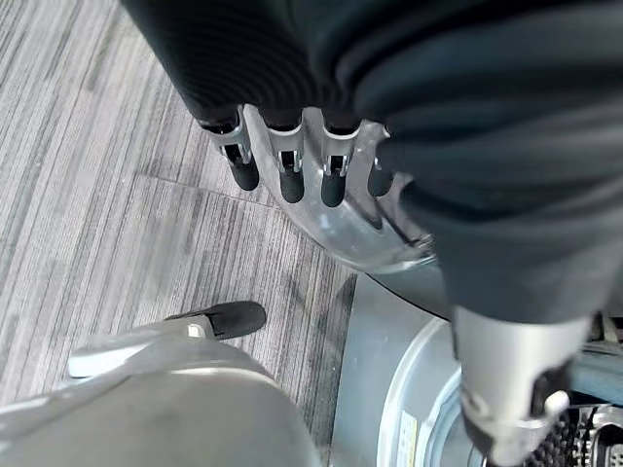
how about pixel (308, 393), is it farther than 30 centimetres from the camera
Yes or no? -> yes
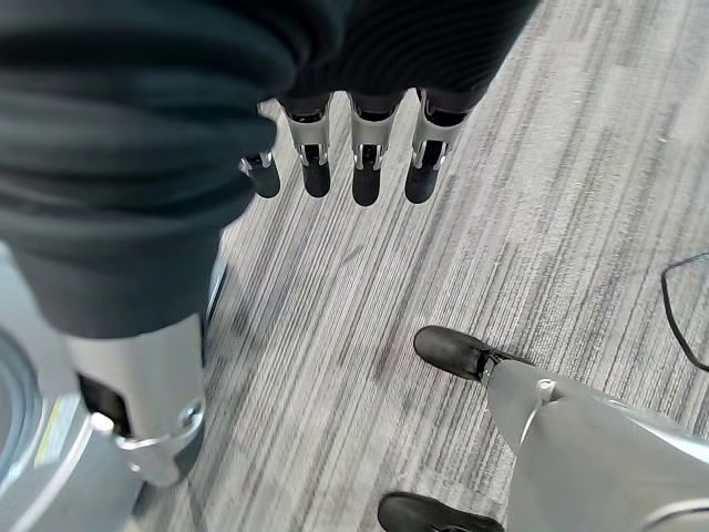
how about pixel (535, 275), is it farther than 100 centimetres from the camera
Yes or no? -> no
